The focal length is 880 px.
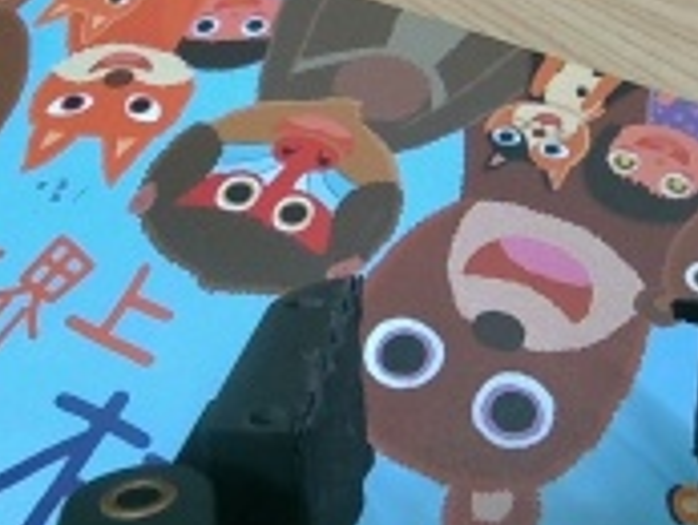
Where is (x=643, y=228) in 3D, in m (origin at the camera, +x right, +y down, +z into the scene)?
(0.046, -0.005, 0.132)

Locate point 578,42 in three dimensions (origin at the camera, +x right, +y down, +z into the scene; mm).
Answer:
(50, -48, 187)

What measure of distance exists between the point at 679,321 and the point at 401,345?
0.040 m

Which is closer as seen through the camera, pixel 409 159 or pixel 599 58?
pixel 409 159

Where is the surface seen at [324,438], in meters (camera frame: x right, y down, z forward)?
(-0.002, 0.015, 0.075)

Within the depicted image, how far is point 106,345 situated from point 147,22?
0.235 feet

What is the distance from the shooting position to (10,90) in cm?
17.4

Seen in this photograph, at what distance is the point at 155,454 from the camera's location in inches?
4.96

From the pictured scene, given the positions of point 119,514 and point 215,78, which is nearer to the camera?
point 119,514

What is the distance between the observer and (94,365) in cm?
13.6

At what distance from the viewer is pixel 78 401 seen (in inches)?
5.24

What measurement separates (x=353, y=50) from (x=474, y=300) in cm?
5.9

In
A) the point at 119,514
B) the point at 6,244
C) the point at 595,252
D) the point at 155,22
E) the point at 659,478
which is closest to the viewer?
the point at 119,514

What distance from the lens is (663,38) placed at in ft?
0.602

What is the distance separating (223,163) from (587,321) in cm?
6.8

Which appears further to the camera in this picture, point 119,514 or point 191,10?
point 191,10

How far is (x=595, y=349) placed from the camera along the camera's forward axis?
123 mm

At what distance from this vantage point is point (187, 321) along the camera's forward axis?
5.42 inches

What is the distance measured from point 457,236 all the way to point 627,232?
0.026m

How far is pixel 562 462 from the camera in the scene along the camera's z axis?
11.4cm

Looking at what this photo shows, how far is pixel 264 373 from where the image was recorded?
7.7 cm

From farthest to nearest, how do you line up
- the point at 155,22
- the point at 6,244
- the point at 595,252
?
the point at 155,22, the point at 6,244, the point at 595,252
